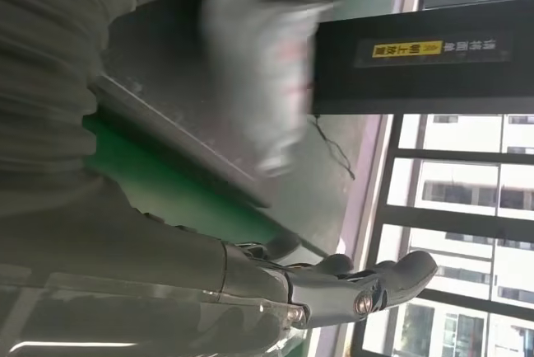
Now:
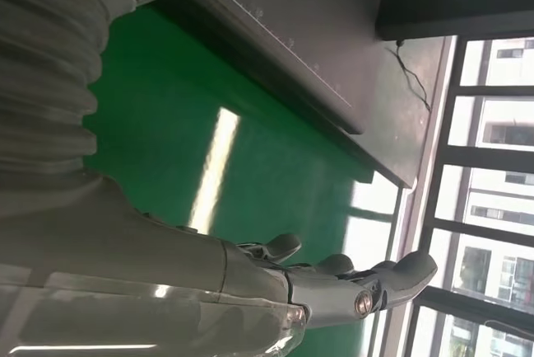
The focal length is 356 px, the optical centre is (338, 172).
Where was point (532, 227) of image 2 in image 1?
[471, 283]
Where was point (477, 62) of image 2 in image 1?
[415, 126]
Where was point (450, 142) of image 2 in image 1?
[389, 201]
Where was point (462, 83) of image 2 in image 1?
[401, 146]
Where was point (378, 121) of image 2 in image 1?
[295, 191]
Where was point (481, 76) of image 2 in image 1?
[419, 139]
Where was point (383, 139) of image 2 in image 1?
[301, 209]
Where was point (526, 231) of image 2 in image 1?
[465, 287]
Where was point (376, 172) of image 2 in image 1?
hidden
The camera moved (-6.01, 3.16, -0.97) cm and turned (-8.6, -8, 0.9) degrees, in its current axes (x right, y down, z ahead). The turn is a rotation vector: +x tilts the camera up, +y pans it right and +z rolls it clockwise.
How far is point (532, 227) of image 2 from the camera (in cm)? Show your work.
In image 1: (471, 283)
Lens distortion: small
With the camera's turn undone = (471, 283) rotated by (8.6, 8, -0.9) degrees = (527, 229)
Parallax in x = 527 - 532 = -5 px, too small to triangulate
Depth: about 291.7 cm
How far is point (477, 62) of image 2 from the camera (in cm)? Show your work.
In image 1: (415, 126)
Lens distortion: small
With the camera's turn undone = (415, 126) rotated by (8.6, 8, -0.9) degrees = (471, 65)
Parallax in x = 471 - 477 = -6 px, too small to triangulate
Depth: about 360.0 cm
